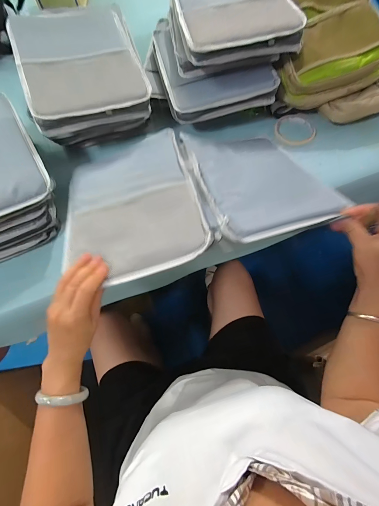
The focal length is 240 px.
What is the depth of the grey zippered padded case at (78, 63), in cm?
47.4
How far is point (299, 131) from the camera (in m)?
0.55
